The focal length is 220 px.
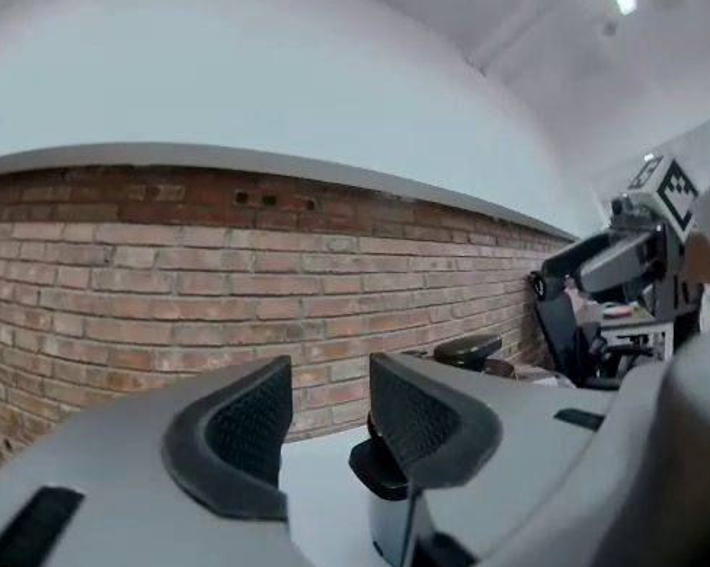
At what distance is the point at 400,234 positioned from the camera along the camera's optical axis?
0.719 m

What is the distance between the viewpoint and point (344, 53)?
531 millimetres

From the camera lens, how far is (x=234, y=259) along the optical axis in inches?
19.36

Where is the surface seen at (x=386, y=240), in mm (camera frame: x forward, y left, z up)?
(690, -101, 135)

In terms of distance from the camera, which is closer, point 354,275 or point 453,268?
point 354,275

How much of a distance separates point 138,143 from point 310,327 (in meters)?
0.599

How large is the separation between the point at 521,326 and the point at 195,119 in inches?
58.78

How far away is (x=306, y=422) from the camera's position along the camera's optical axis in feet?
1.708

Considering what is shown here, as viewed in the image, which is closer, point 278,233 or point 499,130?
point 278,233

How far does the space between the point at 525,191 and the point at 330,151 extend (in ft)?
3.531

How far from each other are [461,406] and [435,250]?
77.8cm

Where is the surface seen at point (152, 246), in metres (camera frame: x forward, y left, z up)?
(0.401, 0.490, 0.073)

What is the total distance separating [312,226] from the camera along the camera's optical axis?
0.588 m

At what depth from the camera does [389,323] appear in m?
0.658

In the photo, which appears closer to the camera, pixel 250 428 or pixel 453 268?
pixel 250 428

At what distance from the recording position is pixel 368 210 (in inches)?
26.58

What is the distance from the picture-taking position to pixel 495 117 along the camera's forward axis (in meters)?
0.961
